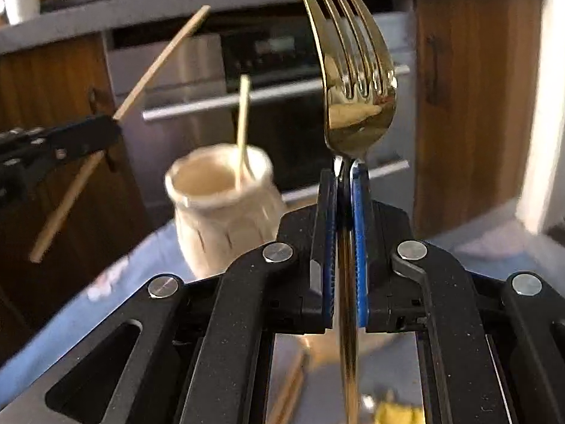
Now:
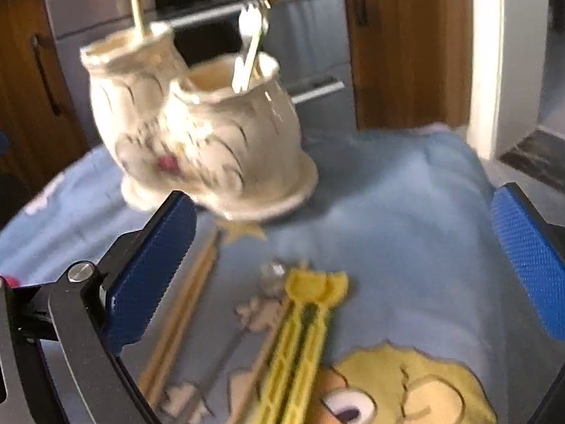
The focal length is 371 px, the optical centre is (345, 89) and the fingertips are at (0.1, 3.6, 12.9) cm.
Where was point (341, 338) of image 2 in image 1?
out of view
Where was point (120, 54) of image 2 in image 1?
[219, 202]
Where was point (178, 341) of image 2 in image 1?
out of view
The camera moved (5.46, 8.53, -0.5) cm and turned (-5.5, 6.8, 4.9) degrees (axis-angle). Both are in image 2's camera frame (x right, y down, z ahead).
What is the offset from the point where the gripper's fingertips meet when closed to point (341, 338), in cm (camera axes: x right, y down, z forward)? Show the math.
Same point in image 1: out of view, so can't triangulate
Estimated depth ≈ 17.9 cm
Right of the camera ≈ -0.3 cm
Down from the camera ≈ 14.4 cm
From the fingertips = (right, down, depth) − fingertips = (-0.3, 14.4, 17.9) − (0.1, 3.6, 12.9) = (-0.4, 10.8, 5.0) cm
If I closed now, would that point be between the fingertips? no
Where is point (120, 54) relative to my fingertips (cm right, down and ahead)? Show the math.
Same point in image 1: (219, 202)
Lens distortion: too large to triangulate
Estimated depth ≈ 22.6 cm
Right of the camera ≈ -15.8 cm
Down from the camera ≈ -2.4 cm
From the fingertips = (right, down, depth) − fingertips = (-15.8, -2.4, 22.6) − (0.1, 3.6, 12.9) = (-15.9, -6.0, 9.7) cm
If I closed now, would that point be between the fingertips? no
